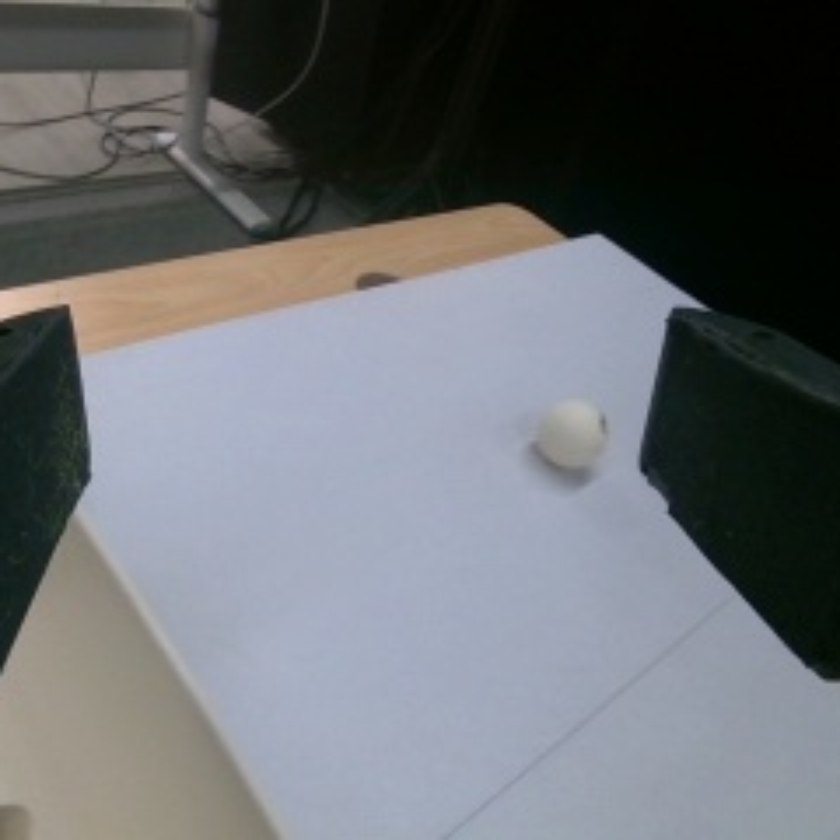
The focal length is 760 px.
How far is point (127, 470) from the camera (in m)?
0.374
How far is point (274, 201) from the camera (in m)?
2.124
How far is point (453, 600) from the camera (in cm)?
35.7
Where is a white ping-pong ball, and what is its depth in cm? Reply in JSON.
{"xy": [572, 428], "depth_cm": 42.6}
